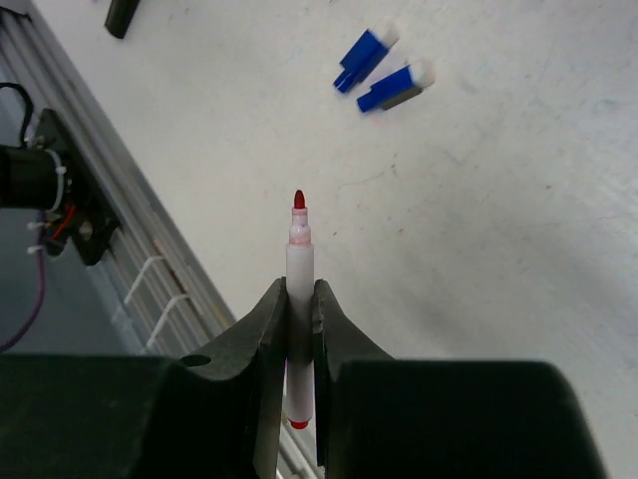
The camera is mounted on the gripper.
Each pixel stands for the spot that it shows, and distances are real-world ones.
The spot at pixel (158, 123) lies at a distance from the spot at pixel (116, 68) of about 3.7 inches.
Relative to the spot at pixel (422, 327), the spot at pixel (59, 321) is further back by 9.9 inches.
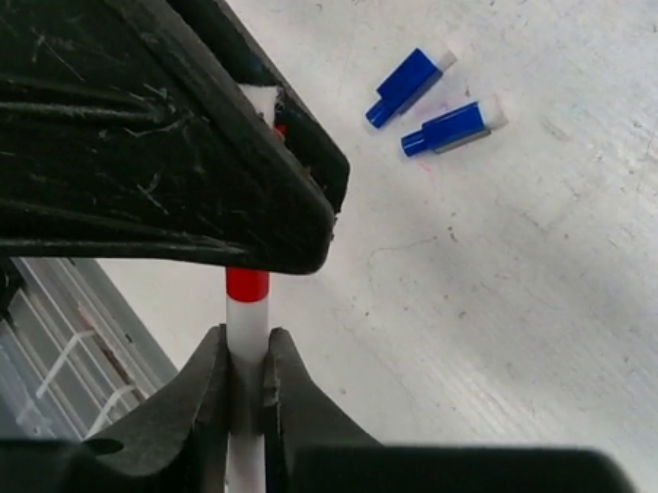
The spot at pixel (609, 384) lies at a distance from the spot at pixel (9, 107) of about 8.4 inches.
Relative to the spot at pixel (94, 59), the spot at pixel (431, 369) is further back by 6.4 inches.
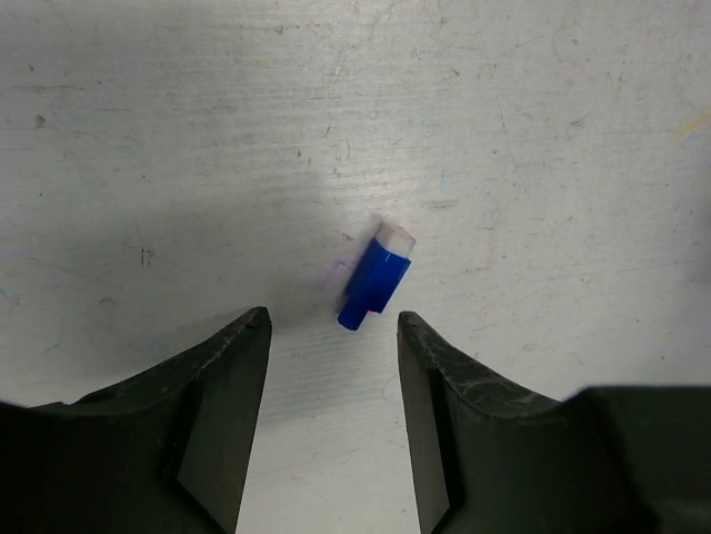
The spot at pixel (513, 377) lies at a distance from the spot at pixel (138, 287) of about 6.8 inches.
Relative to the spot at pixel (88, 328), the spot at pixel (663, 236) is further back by 2.4 inches.
